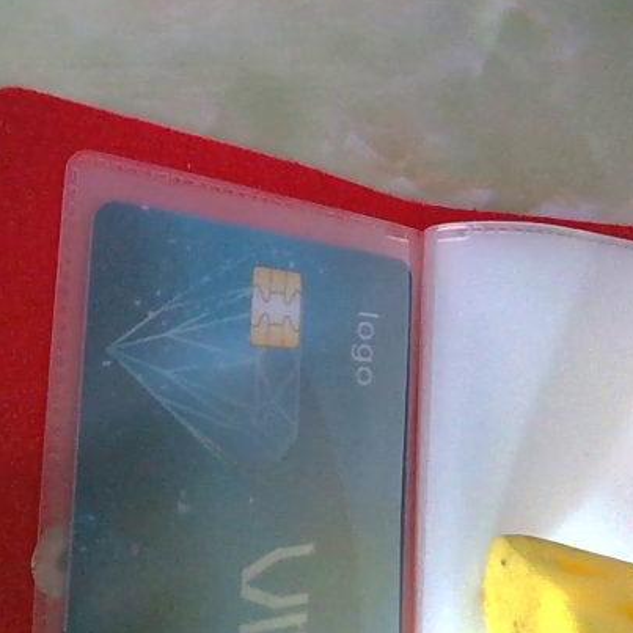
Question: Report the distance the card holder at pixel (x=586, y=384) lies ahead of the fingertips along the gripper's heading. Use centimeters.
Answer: 2.2 centimeters

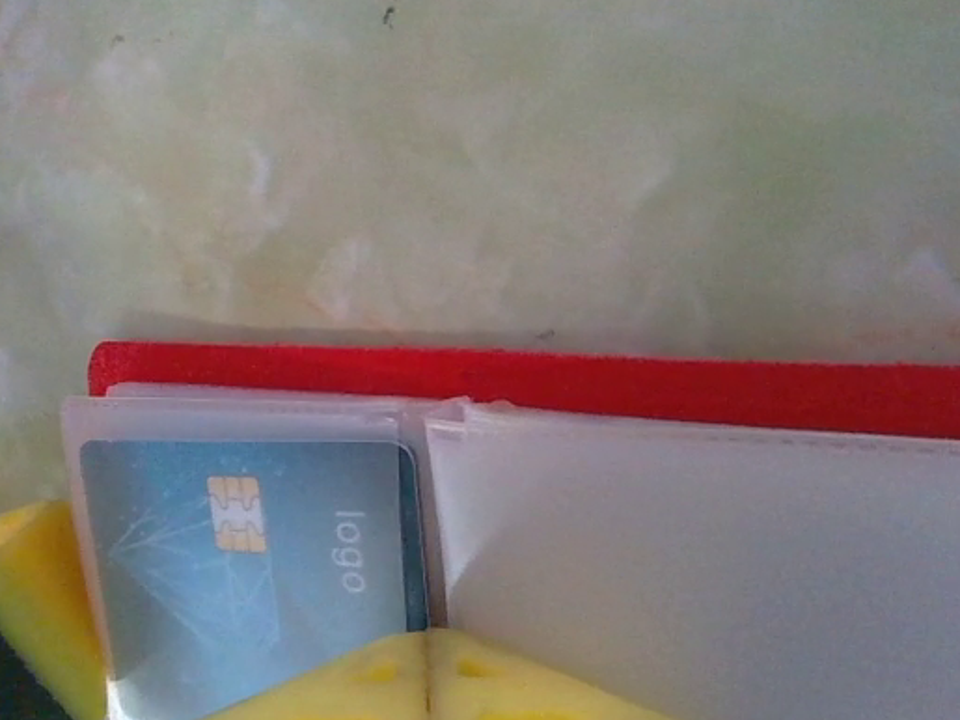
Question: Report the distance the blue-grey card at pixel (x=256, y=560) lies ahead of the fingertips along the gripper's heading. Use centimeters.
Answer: 1.3 centimeters

